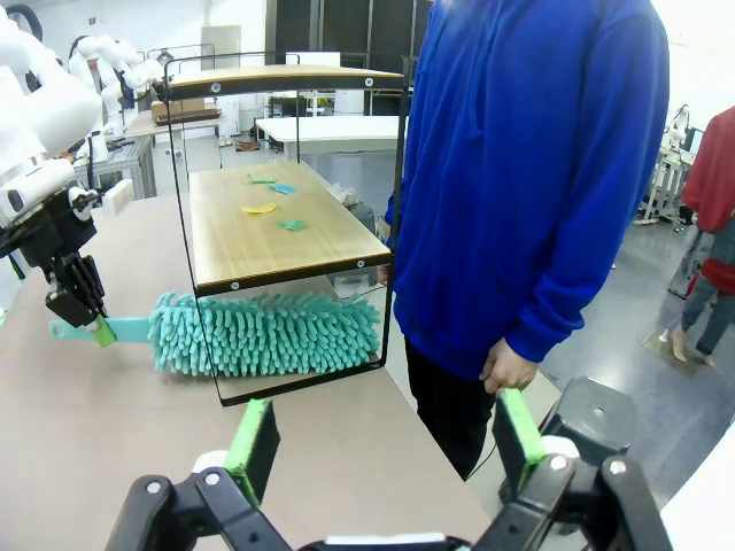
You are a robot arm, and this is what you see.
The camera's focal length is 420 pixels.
does the surface at x=195, y=201 sit further than 29 centimeters away from the lens
A) No
B) Yes
B)
Work out whether the fluffy teal duster at x=270, y=333 or the surface at x=161, y=253 is the more distant one.
A) the fluffy teal duster at x=270, y=333
B) the surface at x=161, y=253
B)
How much distance separates the camera from the shelf at x=236, y=246?
A) 21 centimeters
B) 43 centimeters
B)
Please tell me the depth of the blue hoodie at x=528, y=172 as seen from the camera.
A) 22 centimeters
B) 44 centimeters
B)
How much further from the camera does the surface at x=524, y=255 appear to be than the surface at x=353, y=88?
A) 10 centimeters
B) 17 centimeters
C) 6 centimeters
D) 28 centimeters
B)
For this image, determine the depth of the surface at x=364, y=527.
A) 59 centimeters
B) 33 centimeters
B)
Kindly provide the distance between the shelf at x=236, y=246 and the fluffy teal duster at x=270, y=333.
A) 24 centimeters
B) 11 centimeters
B)
